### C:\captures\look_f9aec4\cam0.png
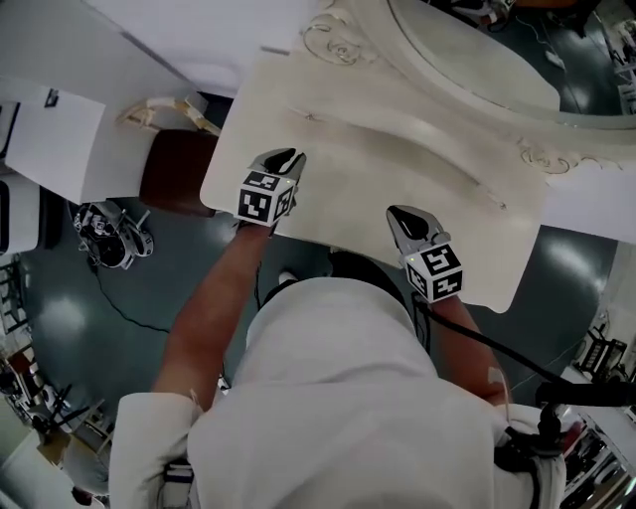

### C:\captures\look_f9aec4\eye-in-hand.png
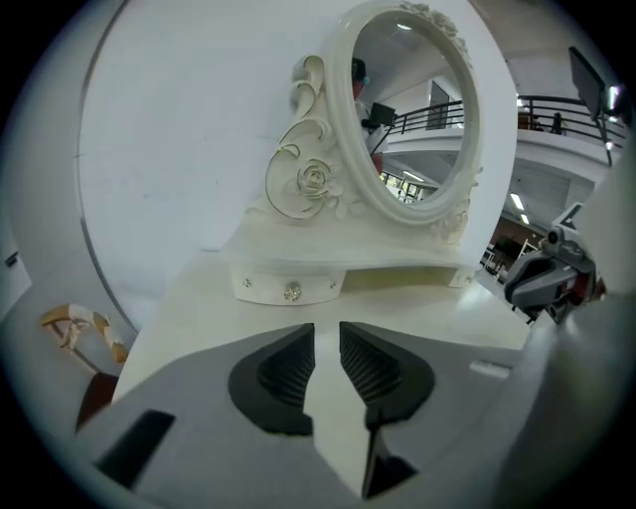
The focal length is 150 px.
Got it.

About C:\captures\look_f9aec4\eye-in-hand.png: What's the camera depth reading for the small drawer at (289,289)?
23.1 cm
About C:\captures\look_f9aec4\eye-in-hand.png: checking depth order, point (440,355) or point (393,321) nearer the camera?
Point (440,355)
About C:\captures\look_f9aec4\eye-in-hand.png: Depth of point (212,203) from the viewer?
27.8 cm
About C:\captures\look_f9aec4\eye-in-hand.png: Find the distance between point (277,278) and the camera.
21.6 cm
